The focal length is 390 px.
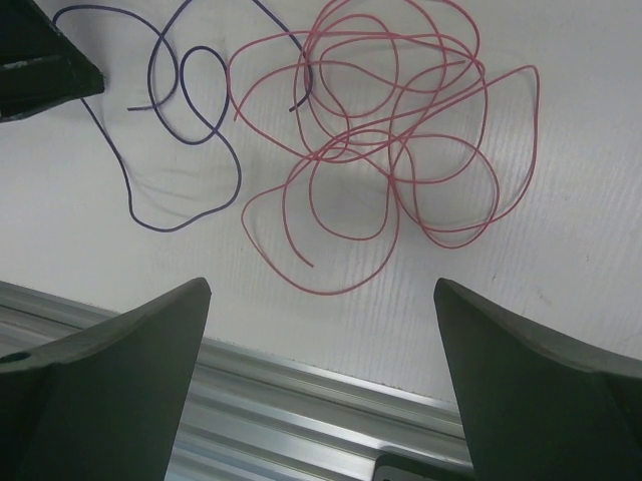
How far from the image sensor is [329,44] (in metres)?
0.220

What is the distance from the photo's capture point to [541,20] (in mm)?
193

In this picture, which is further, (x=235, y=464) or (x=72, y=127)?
(x=235, y=464)

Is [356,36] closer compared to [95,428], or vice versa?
[95,428]

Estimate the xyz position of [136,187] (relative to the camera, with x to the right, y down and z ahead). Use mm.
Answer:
(-130, -37, 269)

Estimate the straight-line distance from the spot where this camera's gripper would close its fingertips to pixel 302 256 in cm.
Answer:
10.3

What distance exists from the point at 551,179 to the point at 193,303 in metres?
0.187

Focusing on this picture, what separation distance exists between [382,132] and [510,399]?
164 millimetres

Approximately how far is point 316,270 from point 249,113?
4.14 inches

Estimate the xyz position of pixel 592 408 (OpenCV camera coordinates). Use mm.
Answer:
(44, 27, 63)

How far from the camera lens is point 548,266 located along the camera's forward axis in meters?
0.216

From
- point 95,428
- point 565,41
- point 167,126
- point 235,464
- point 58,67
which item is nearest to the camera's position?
point 95,428

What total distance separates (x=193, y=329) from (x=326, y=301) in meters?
0.129

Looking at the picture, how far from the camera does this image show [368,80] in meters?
0.218

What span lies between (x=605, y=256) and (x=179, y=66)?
0.887 feet

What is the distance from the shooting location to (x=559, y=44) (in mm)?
193

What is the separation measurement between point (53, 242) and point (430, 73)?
0.959 feet

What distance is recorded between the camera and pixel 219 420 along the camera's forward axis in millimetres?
298

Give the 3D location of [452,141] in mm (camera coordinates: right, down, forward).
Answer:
(70, -54, 214)

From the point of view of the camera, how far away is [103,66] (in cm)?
25.5

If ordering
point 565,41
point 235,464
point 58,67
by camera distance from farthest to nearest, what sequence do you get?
point 235,464
point 58,67
point 565,41

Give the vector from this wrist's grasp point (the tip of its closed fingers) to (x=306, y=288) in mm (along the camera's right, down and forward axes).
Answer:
(-10, 13, 106)

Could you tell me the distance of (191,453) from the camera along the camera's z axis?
0.311m

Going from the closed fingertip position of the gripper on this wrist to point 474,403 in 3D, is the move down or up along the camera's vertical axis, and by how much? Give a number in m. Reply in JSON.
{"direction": "down", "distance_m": 0.029}

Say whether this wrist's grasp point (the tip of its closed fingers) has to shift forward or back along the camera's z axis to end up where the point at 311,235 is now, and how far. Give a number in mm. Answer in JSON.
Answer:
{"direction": "forward", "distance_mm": 97}

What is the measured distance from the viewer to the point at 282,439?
0.944 ft

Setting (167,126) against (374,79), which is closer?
(374,79)
